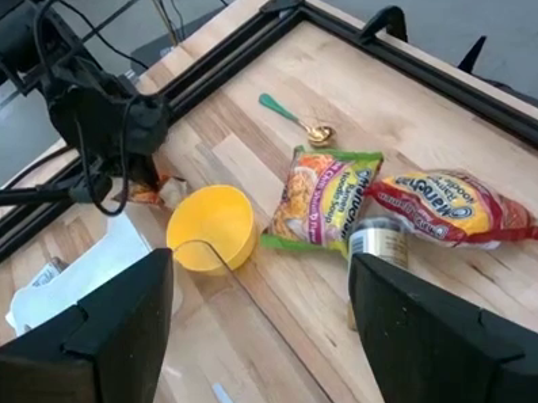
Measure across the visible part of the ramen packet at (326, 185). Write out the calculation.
Actual size ≈ 13.2 cm
Edges: (303, 248), (340, 150)
Size in the image = √((340 - 303)² + (248 - 150)²) = 105 px
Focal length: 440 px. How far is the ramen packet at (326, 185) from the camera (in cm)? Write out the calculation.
Depth = focal length × actual size / size in the image = 440 × 13.2 / 105 = 55.3 cm
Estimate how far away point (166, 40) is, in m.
2.387
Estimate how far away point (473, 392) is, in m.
0.062
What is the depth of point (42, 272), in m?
0.635
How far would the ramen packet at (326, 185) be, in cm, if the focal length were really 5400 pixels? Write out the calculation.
Depth = focal length × actual size / size in the image = 5400 × 13.2 / 105 = 678.9 cm
